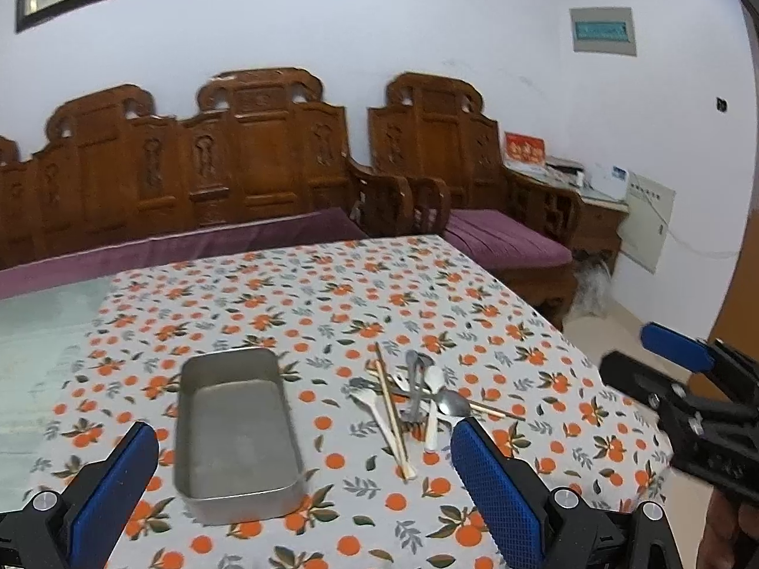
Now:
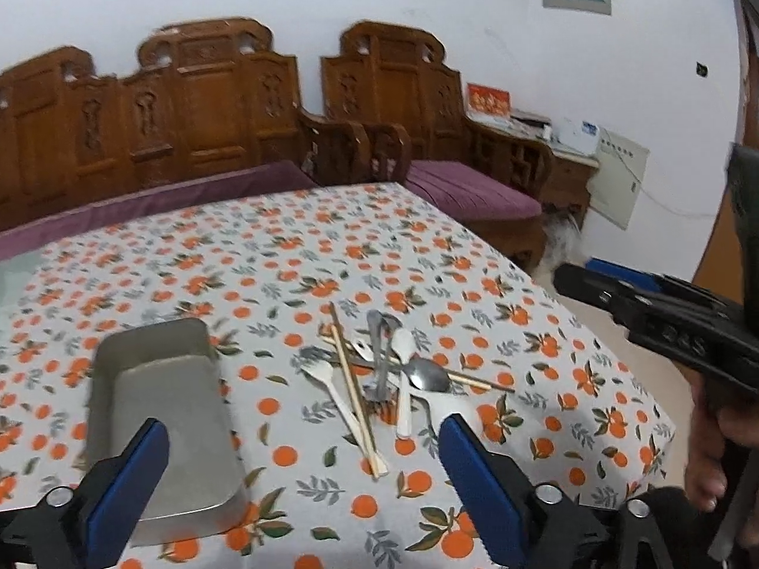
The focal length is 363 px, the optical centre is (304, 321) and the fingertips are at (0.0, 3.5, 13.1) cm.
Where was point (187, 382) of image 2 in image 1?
[256, 401]
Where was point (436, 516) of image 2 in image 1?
[452, 513]
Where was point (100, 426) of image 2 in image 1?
[182, 432]
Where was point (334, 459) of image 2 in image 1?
[373, 465]
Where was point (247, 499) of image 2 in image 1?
[303, 491]
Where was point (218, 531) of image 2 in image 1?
[278, 515]
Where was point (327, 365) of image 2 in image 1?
[371, 393]
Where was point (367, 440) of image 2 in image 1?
[401, 452]
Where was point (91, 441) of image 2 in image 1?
[177, 443]
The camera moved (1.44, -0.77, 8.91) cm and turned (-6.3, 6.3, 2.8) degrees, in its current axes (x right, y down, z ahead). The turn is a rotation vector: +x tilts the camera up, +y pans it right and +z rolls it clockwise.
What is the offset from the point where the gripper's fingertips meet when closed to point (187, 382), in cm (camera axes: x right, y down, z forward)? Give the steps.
Match in image 1: (256, 401)
Lens distortion: too large to triangulate
Depth by eye ≈ 36.0 cm
Right of the camera ≈ -12.1 cm
Down from the camera ≈ 6.4 cm
From the fingertips = (right, down, depth) - fingertips = (-12.1, 6.4, 36.0) - (0.0, 3.5, 13.1) = (-12.1, 2.9, 22.9) cm
If I closed now, would that point be between the fingertips? no
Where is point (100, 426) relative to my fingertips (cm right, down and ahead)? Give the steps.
Match in image 1: (182, 432)
Lens distortion: too large to triangulate
Depth by eye ≈ 28.4 cm
Right of the camera ≈ -18.6 cm
Down from the camera ≈ 9.6 cm
From the fingertips = (right, down, depth) - fingertips = (-18.6, 9.6, 28.4) - (0.0, 3.5, 13.1) = (-18.6, 6.1, 15.3) cm
If I closed now, would that point be between the fingertips? no
